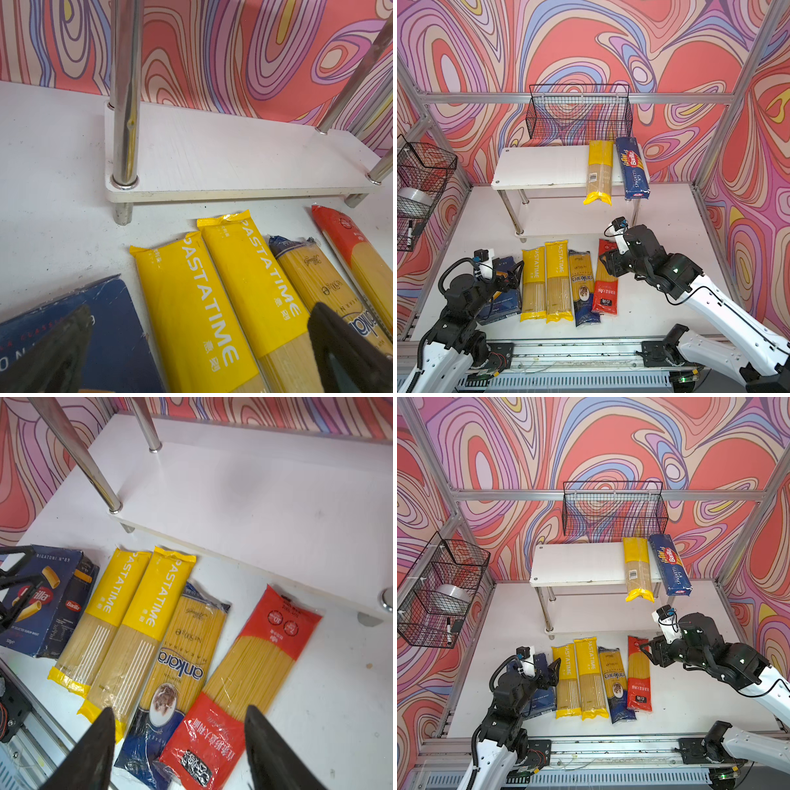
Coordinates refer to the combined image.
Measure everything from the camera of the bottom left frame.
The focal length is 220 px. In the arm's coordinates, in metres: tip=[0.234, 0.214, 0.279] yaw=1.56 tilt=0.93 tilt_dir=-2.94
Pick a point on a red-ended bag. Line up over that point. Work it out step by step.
Red-ended bag: at (258, 656)
Where the gripper would land: (220, 706)
Offset right in the picture ≈ 0.059 m
Offset up in the picture ≈ 0.062 m
Picture right, in the arm's axes = (cos(yaw), sin(yaw)) = (cos(1.56), sin(1.56)) = (0.011, 1.000)
Picture up, in the arm's axes = (-sin(yaw), cos(yaw)) = (-1.000, 0.011)
Move = offset right * picture right + offset up * picture up = 0.059 * (0.011, 1.000) + 0.062 * (-1.000, 0.011) = (-0.061, 0.060) m
Goal = tip + move = (0.234, 0.214) + (-0.061, 0.060) = (0.173, 0.274) m
Distance to move = sqrt((-0.061)^2 + 0.060^2) = 0.086 m
Lined up before the move (within 0.02 m)? 0.086 >= 0.02, so no
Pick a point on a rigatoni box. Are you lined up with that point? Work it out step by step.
Rigatoni box: at (44, 601)
Where the gripper would land: (220, 706)
Offset right in the picture ≈ -0.302 m
Offset up in the picture ≈ 0.169 m
Picture right, in the arm's axes = (cos(yaw), sin(yaw)) = (cos(1.56), sin(1.56)) = (0.011, 1.000)
Picture up, in the arm's axes = (-sin(yaw), cos(yaw)) = (-1.000, 0.011)
Move = offset right * picture right + offset up * picture up = -0.302 * (0.011, 1.000) + 0.169 * (-1.000, 0.011) = (-0.172, -0.300) m
Goal = tip + move = (0.234, 0.214) + (-0.172, -0.300) = (0.062, -0.086) m
Distance to move = sqrt((-0.172)^2 + (-0.300)^2) = 0.346 m
Lined up (within 0.02 m)? 0.346 >= 0.02, so no
